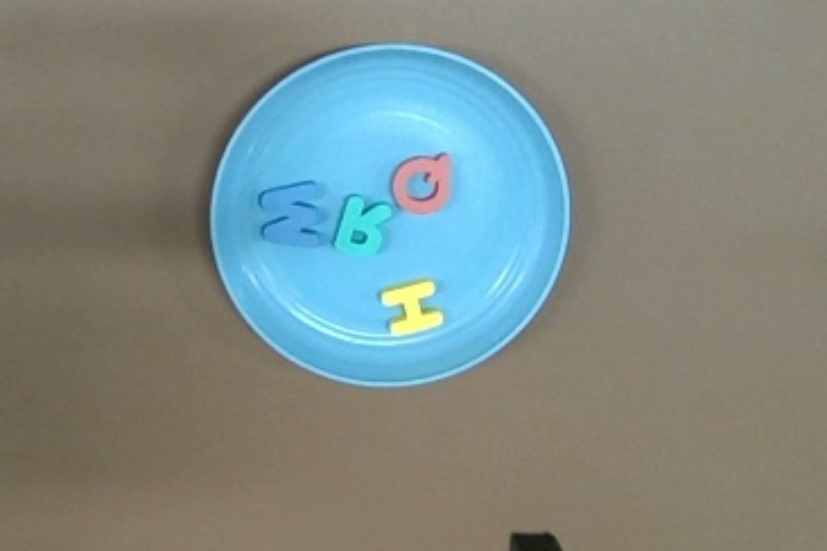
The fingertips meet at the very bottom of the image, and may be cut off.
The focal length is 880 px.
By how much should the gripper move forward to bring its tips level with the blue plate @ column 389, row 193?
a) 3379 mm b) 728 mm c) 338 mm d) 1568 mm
c

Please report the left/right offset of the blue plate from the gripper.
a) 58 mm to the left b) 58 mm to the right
b

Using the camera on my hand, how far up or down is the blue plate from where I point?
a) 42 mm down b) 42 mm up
b

